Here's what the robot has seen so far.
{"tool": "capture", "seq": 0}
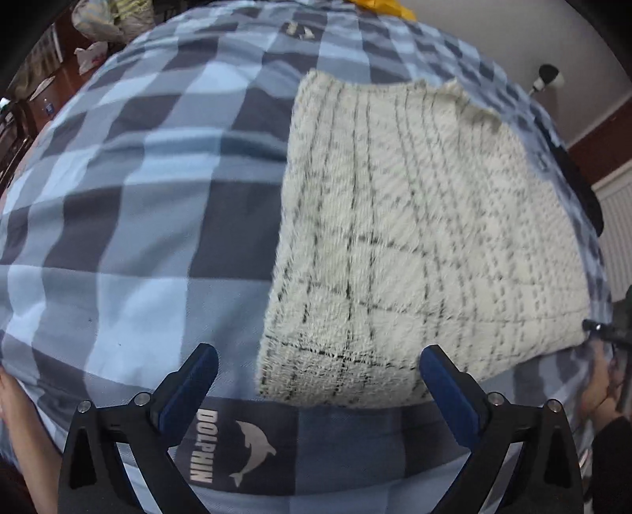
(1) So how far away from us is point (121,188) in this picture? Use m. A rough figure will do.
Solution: Close to 0.15 meters.
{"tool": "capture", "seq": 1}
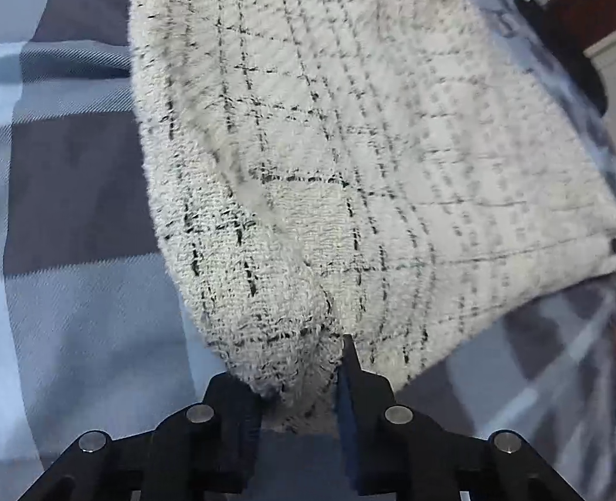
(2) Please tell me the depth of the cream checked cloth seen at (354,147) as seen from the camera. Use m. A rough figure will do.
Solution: Roughly 0.17 meters from the viewpoint.
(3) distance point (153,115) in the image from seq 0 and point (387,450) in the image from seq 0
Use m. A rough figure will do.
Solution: 0.38 meters
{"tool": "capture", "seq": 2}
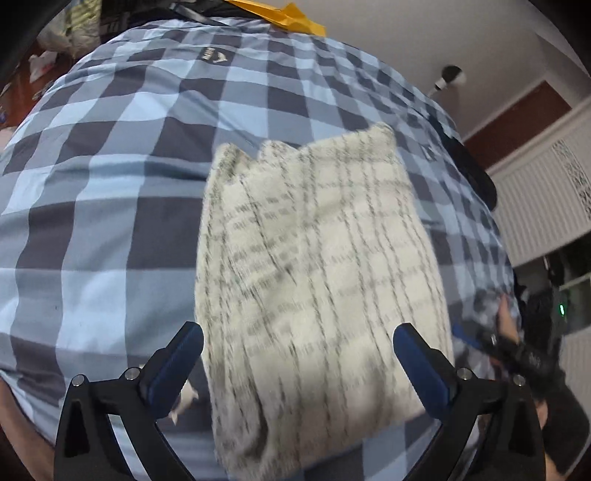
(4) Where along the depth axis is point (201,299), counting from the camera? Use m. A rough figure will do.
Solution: It's about 0.17 meters away.
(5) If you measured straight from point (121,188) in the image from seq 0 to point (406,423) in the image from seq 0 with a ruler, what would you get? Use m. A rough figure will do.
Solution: My estimate is 0.30 meters.
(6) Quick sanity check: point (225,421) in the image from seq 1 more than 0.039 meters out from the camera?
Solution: Yes.
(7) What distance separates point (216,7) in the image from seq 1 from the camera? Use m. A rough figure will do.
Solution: It's roughly 0.17 meters from the lens.
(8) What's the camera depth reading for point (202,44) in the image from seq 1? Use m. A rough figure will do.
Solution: 0.15 meters from the camera.
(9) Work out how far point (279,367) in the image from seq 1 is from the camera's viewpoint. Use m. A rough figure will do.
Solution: The depth is 0.10 meters.
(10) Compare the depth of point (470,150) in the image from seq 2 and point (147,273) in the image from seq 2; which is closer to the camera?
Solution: Pretty sure it's point (147,273) in the image from seq 2.
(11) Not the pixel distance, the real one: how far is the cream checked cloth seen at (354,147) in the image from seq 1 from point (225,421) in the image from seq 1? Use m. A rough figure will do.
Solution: Best guess: 0.14 meters.
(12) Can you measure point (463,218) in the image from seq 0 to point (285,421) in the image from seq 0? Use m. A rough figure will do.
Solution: 0.21 meters or so.
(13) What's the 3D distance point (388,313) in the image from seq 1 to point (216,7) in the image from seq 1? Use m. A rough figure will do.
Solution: Approximately 0.19 meters.
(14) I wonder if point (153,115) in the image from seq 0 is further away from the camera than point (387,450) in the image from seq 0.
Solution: Yes.
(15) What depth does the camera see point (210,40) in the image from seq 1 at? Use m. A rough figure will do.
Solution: The depth is 0.16 meters.
